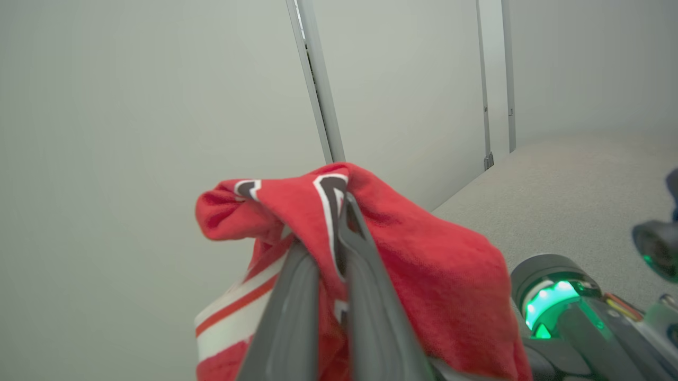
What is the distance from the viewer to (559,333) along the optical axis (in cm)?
11.2

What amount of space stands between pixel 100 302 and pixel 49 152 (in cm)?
28.2

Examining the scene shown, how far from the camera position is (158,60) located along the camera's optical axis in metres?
0.486

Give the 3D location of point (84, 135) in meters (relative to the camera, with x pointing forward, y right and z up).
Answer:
(0.428, -0.438, 0.082)

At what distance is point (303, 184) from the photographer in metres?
0.090

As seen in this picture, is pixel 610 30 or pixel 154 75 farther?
pixel 610 30

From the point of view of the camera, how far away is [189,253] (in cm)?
55.6

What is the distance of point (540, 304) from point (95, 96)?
2.110ft

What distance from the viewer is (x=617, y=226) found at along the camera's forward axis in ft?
1.529

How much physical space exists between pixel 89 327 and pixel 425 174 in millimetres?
1127

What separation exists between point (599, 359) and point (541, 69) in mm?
1574

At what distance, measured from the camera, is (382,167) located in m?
0.946

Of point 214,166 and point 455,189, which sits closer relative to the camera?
point 214,166

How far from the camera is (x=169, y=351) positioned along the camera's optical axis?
1.786ft

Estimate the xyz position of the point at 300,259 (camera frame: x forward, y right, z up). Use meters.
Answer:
(0.073, -0.011, -0.022)

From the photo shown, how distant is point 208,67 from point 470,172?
1353 millimetres

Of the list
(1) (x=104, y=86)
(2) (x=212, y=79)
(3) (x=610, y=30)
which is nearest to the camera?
(1) (x=104, y=86)

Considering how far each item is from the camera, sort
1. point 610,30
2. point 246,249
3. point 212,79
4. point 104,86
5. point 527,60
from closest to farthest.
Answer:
point 104,86, point 212,79, point 246,249, point 610,30, point 527,60

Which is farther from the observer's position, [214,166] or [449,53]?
[449,53]

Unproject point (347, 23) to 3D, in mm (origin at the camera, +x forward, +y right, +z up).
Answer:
(774, 26, 480)

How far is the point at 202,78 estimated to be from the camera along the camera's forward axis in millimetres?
540

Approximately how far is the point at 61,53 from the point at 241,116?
1.024 ft

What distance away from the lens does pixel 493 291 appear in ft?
0.272
